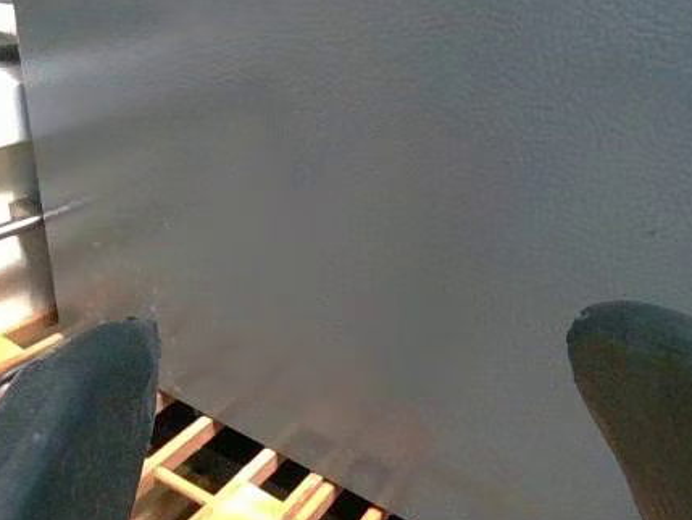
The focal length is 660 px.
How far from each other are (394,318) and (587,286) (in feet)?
0.27

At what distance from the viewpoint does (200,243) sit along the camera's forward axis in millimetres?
333

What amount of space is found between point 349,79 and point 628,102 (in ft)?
0.33

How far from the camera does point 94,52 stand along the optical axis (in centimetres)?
32.4

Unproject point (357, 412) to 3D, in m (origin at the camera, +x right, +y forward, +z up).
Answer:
(0.006, 0.320, -0.075)

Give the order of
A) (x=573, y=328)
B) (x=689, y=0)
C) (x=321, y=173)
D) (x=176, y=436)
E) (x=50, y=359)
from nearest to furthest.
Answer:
1. (x=50, y=359)
2. (x=573, y=328)
3. (x=689, y=0)
4. (x=321, y=173)
5. (x=176, y=436)

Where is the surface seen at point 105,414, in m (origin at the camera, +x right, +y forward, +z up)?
(-0.027, 0.075, -0.018)

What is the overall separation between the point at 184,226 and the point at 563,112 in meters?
0.19

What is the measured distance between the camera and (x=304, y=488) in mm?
349

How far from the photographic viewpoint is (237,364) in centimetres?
35.3

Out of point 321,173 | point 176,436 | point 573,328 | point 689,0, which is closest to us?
point 573,328

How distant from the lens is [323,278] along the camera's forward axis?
0.30 metres

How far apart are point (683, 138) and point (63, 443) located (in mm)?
201

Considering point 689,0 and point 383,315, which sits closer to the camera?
point 689,0

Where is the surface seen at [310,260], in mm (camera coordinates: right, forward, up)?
(-15, 299, -1)

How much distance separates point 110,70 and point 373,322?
7.01 inches

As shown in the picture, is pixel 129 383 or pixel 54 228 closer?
pixel 129 383

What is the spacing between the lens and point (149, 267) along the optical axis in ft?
1.19

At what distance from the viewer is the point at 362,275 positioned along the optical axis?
28.7 cm

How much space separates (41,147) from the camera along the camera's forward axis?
1.222 feet

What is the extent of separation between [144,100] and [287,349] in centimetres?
14.0

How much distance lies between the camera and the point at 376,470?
0.33 meters

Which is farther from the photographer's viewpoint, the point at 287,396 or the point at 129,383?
the point at 287,396
